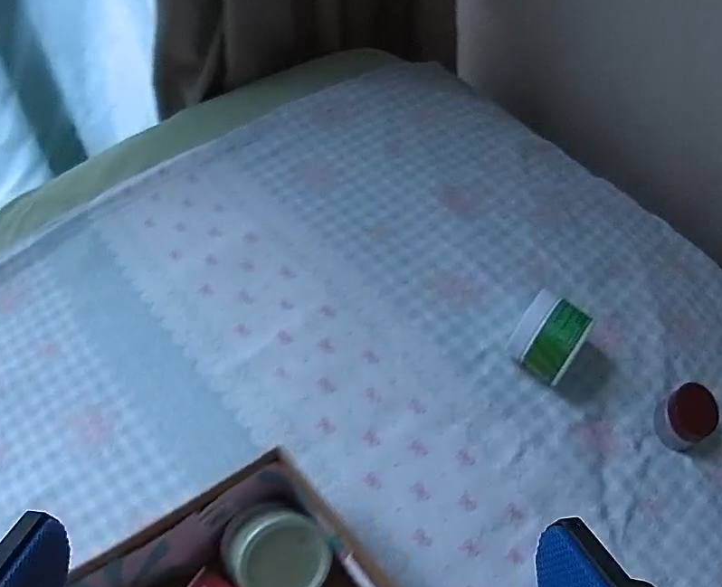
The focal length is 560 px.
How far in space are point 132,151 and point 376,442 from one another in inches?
18.98

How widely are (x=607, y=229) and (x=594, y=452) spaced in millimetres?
272

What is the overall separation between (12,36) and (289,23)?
16.68 inches

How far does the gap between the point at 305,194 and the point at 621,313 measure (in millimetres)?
359

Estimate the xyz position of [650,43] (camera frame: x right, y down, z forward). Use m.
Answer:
(0.399, -0.349, 0.633)

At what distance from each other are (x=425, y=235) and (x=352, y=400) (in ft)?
0.658

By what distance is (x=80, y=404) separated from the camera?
45.6cm

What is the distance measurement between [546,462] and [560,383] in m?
0.078

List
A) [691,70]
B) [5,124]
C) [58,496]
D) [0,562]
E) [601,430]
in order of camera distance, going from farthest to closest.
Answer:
[5,124] → [691,70] → [601,430] → [58,496] → [0,562]

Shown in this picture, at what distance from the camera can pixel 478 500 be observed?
0.425m

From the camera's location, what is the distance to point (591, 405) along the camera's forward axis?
0.473 meters

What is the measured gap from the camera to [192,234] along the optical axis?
0.576 meters

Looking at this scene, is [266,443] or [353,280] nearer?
[266,443]

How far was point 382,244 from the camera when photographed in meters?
0.573

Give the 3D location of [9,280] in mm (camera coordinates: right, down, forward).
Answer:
(-390, -24, 536)

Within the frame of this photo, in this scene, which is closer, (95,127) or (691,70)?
(691,70)

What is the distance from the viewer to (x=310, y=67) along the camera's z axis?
781mm

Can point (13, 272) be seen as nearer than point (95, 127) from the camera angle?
Yes

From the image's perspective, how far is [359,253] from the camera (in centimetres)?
56.6

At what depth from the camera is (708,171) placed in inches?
25.95

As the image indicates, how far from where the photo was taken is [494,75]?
898 mm

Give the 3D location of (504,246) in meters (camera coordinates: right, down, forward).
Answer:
(0.150, -0.051, 0.572)

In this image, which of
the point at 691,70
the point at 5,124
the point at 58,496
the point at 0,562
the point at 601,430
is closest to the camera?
the point at 0,562
